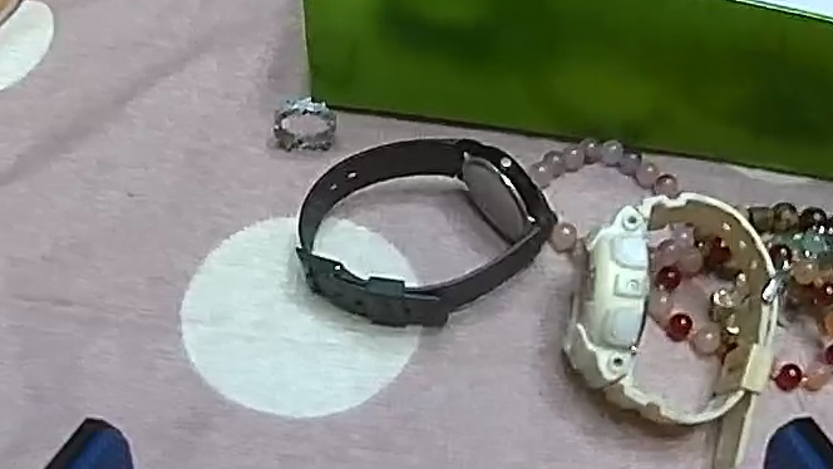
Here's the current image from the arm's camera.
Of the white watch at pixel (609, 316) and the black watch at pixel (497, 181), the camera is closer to the white watch.
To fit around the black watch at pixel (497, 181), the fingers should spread 70 millimetres.
